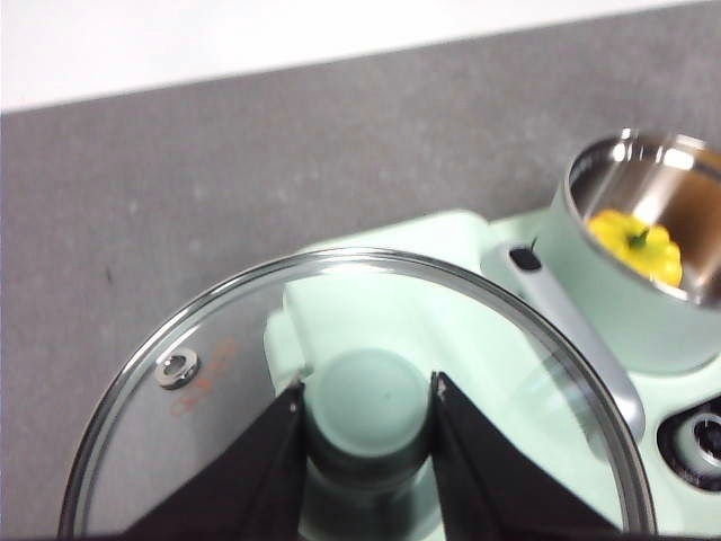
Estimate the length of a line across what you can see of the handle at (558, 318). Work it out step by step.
True span: about 12.8 cm
Edges: (494, 247), (644, 412)
Span in the image = sqrt((644 - 494)^2 + (412 - 247)^2) = 223 px
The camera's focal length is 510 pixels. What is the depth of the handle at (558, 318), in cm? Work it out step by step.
Depth = focal length * true span / span in the image = 510 * 12.8 / 223 = 29.3 cm
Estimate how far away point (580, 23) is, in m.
0.795
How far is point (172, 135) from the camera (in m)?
0.579
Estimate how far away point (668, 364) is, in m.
0.349
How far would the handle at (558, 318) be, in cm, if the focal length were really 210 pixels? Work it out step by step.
Depth = focal length * true span / span in the image = 210 * 12.8 / 223 = 12.1 cm
